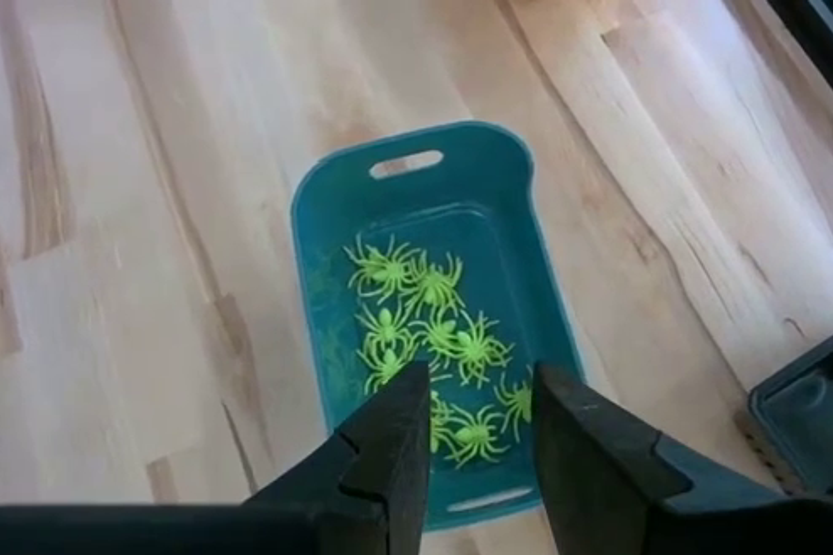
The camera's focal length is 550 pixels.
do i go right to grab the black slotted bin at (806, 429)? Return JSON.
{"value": true}
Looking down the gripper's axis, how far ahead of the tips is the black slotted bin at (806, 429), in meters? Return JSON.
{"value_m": 0.115}
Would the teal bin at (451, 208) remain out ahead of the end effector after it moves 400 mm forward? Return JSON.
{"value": false}
